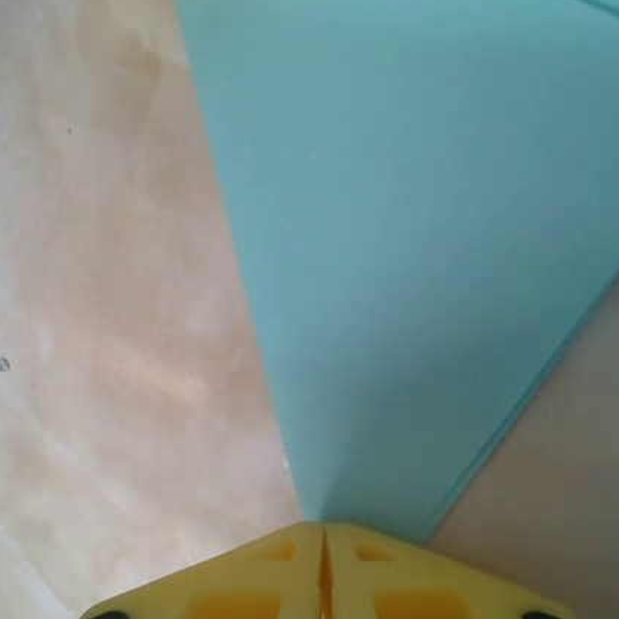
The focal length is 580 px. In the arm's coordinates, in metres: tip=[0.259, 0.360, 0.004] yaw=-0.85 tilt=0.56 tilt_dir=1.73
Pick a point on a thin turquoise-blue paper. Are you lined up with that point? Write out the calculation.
Thin turquoise-blue paper: at (450, 147)
Spot straight below the gripper: (331, 550)
Error right in the picture: about 0.018 m
Error up in the picture: about 0.060 m
Picture right, in the arm's axes = (cos(yaw), sin(yaw)) = (cos(-0.85), sin(-0.85)) = (0.660, -0.751)
Picture up, in the arm's axes = (-sin(yaw), cos(yaw)) = (0.751, 0.660)
Move = error right * picture right + error up * picture up = 0.018 * (0.660, -0.751) + 0.060 * (0.751, 0.660) = (0.057, 0.026) m
New position = tip + move = (0.259, 0.360) + (0.057, 0.026) = (0.316, 0.386) m
Length of the move = sqrt(0.057^2 + 0.026^2) = 0.063 m
Lined up (within 0.02 m)? 0.063 >= 0.02, so no
